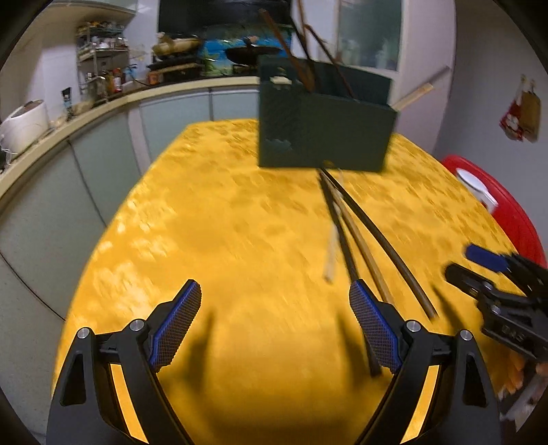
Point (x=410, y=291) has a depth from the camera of 15 cm.
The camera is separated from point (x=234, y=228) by 21 cm.
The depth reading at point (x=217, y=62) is 108 cm.
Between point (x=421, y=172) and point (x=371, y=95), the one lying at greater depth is point (x=421, y=172).
